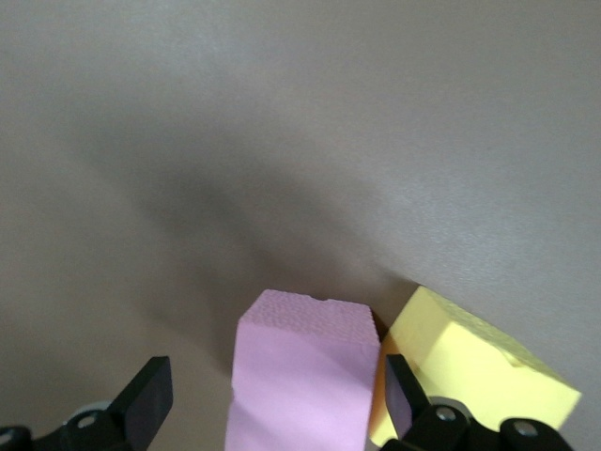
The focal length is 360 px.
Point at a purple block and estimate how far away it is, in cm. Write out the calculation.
Pixel: (305, 359)
Endpoints: (234, 369), (373, 383)
Span in the image = √((373 − 234)² + (383 − 369)²) = 140 px
Physical span ≈ 5.7 cm
Depth = focal length × physical span / span in the image = 360 × 5.7 / 140 = 14.7 cm
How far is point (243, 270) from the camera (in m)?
0.210
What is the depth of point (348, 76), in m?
0.195
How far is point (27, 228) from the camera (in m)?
0.223
